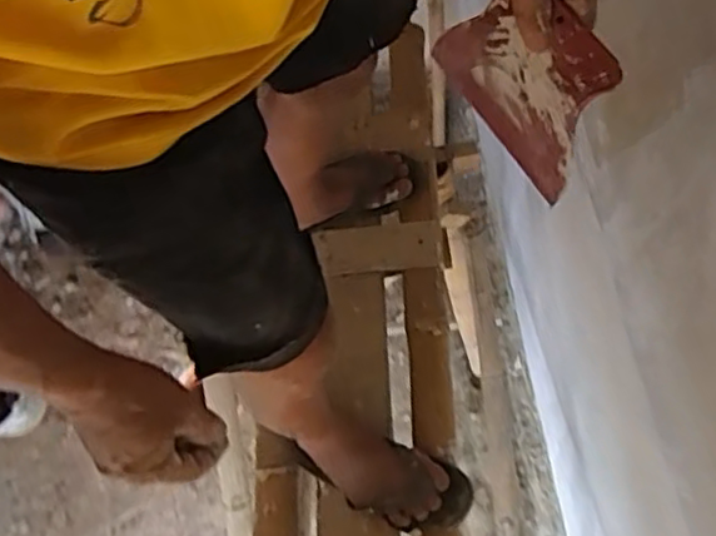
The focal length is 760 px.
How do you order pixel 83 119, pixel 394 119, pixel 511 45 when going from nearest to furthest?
pixel 83 119
pixel 511 45
pixel 394 119

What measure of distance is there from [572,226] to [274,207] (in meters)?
0.89

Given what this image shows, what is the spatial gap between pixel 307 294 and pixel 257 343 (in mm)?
61

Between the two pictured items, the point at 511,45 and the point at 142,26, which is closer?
the point at 142,26

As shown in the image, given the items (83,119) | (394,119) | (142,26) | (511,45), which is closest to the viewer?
(142,26)

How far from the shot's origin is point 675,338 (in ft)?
3.18

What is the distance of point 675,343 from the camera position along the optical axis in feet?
3.21

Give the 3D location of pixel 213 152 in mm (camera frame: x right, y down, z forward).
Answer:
(-102, -86, 573)

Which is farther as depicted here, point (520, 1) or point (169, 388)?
point (169, 388)

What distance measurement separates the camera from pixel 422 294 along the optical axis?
4.001 ft

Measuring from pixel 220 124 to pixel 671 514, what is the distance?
0.94 m

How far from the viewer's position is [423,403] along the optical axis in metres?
1.17

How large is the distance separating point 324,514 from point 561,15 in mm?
849

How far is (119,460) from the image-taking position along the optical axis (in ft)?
1.92

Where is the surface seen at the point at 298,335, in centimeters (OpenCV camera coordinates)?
(-4.8, 5.6, 69.0)

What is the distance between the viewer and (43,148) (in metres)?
0.49

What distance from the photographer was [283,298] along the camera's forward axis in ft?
2.22

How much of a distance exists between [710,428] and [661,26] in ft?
1.60

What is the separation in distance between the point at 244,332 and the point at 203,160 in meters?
0.17

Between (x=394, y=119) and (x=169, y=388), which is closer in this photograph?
(x=169, y=388)

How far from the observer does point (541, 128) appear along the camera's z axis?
572 millimetres

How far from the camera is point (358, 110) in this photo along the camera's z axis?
1338 millimetres

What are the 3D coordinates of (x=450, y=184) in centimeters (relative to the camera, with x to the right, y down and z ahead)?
(17.6, -15.8, 141.1)
